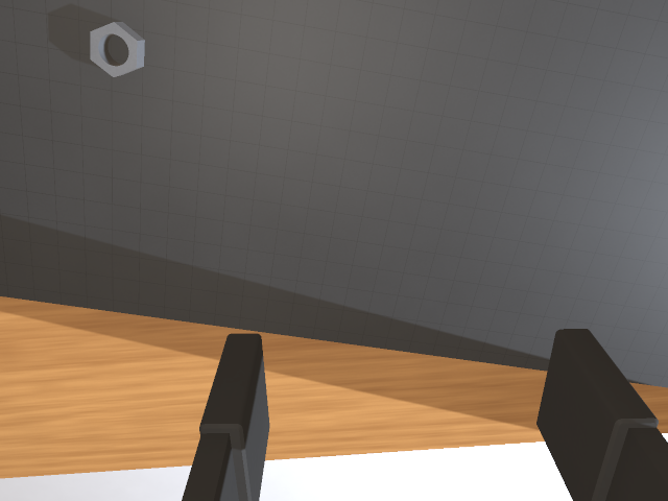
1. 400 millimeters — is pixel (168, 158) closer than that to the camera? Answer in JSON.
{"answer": true}
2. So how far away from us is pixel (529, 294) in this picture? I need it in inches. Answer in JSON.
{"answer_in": 9.1}
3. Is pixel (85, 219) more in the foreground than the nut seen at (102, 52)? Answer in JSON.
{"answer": false}
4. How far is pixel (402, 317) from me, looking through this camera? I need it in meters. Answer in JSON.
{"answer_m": 0.236}
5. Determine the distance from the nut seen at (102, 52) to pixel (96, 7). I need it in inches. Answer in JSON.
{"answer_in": 0.6}
